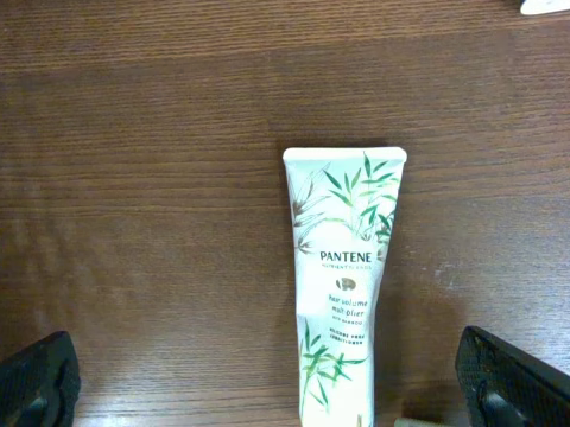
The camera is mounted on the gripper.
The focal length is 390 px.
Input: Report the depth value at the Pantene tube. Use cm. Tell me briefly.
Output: About 23.9 centimetres.
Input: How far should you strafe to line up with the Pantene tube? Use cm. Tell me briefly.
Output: Close to 4.6 centimetres right.
